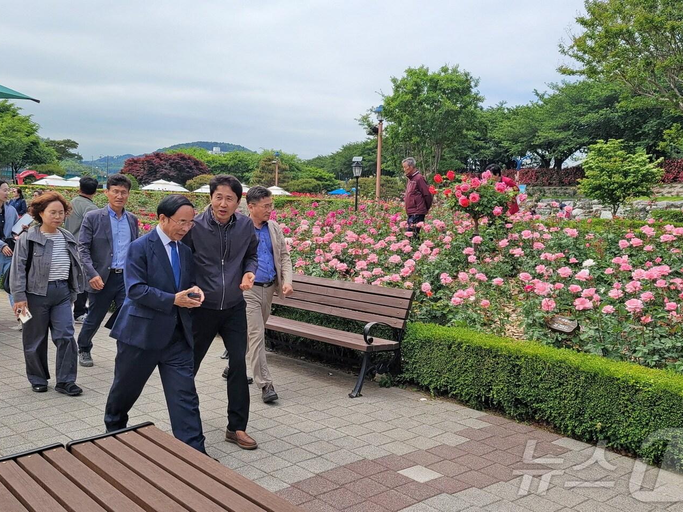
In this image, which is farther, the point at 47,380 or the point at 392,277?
the point at 392,277

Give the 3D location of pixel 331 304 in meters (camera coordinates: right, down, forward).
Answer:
(-0.10, 0.47, 6.34)

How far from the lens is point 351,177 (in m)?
65.7

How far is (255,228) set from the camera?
485cm

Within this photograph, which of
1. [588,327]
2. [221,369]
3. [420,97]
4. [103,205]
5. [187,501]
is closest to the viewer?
[187,501]

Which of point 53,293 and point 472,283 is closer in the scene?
point 53,293

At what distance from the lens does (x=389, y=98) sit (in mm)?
40432

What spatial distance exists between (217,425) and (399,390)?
1.70 metres

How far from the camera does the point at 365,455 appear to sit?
4092 mm

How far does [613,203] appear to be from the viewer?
64.4ft

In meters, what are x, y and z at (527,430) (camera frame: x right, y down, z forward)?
(1.31, 1.23, 4.65)

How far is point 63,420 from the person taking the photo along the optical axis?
4.59m

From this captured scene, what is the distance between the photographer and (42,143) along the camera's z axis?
73.5 meters

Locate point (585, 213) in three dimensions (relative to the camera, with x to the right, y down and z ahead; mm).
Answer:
(9567, -1660, 25839)

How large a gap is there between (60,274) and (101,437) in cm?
301

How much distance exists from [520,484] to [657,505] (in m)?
0.70

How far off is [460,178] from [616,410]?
5154mm

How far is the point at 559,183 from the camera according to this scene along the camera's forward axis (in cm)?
3973

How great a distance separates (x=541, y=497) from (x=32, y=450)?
8.29 feet

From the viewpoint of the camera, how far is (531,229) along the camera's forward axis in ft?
28.2

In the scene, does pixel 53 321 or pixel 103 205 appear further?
pixel 103 205

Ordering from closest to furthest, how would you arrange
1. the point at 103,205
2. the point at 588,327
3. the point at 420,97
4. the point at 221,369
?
1. the point at 588,327
2. the point at 221,369
3. the point at 103,205
4. the point at 420,97

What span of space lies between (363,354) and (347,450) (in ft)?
6.16
